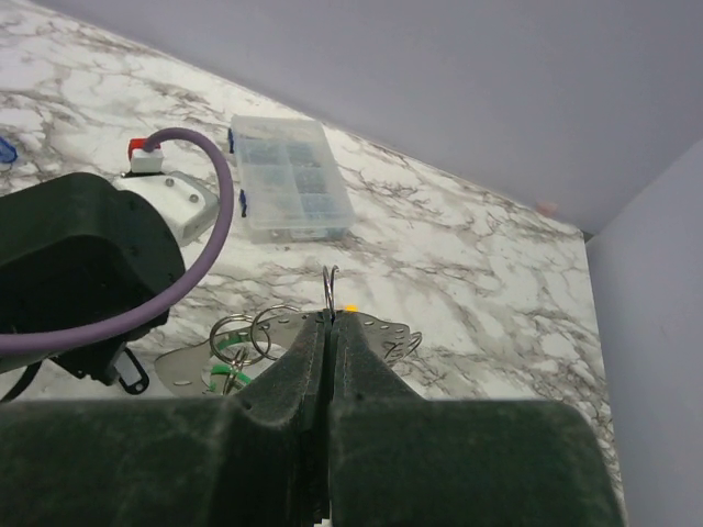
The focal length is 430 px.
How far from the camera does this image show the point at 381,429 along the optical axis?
0.102 ft

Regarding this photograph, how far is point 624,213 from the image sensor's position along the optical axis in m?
0.714

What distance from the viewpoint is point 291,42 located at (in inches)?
25.73

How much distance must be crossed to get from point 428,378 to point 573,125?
44.5cm

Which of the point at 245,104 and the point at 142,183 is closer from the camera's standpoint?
the point at 142,183

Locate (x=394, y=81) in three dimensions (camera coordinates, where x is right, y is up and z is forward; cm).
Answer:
(6.2, 28.5, 66.1)

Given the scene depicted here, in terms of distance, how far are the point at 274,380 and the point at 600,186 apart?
0.764 m

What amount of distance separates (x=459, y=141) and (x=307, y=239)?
0.326 metres

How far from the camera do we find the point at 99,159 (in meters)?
0.540

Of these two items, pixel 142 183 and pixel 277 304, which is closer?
pixel 142 183

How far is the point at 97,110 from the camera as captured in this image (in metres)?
0.590

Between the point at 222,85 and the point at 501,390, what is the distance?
2.060ft

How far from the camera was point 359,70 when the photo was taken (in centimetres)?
66.1

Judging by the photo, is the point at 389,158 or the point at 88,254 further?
the point at 389,158

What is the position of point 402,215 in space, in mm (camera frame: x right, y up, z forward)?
(71, 76, 646)

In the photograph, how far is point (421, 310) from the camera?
549mm

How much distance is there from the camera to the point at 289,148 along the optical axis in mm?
595

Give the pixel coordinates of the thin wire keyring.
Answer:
(330, 283)
